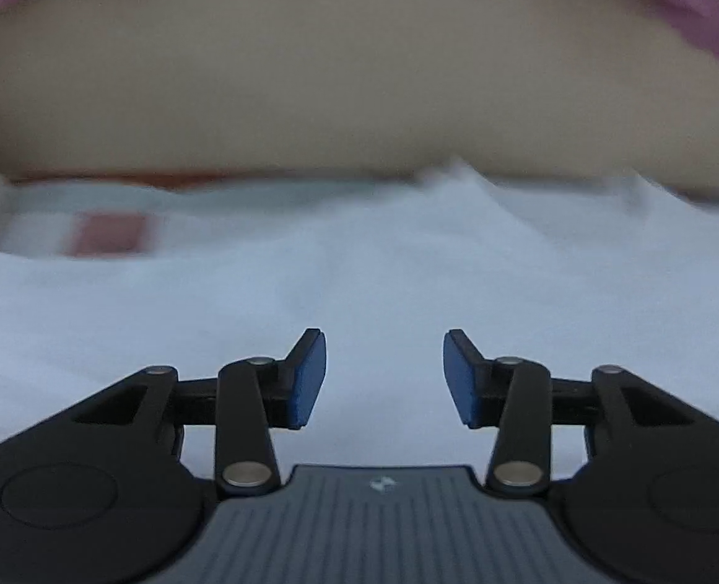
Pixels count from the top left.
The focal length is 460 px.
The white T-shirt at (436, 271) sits 13.2 inches from the camera.
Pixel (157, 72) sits 11.0 inches from the camera.
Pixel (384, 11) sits 10.0 inches from the camera.
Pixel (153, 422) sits 3.1 inches from the camera.
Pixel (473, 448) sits 9.6 inches from the camera.
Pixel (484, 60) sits 11.0 inches from the camera.
